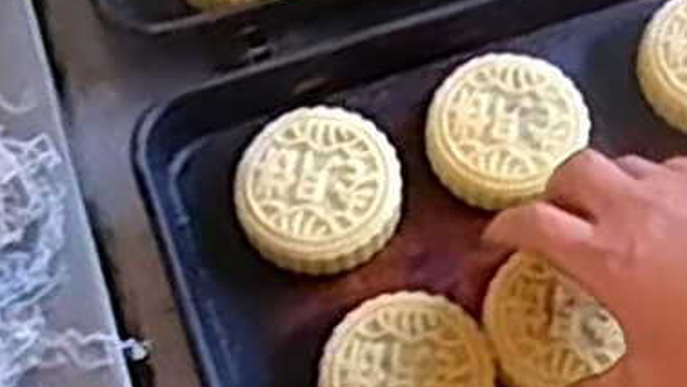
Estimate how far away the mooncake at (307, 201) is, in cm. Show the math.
Edges: (232, 190), (403, 190)
Real size ≈ 7.5 cm
Size in the image = 403 - 232 = 171 px
Focal length ≈ 1360 px
Depth = focal length × real size / size in the image = 1360 × 7.5 / 171 = 59.6 cm
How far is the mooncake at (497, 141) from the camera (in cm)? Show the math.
Edges: (423, 131), (591, 131)
Real size ≈ 7.6 cm
Size in the image = 591 - 423 = 168 px
Depth = focal length × real size / size in the image = 1360 × 7.6 / 168 = 61.5 cm
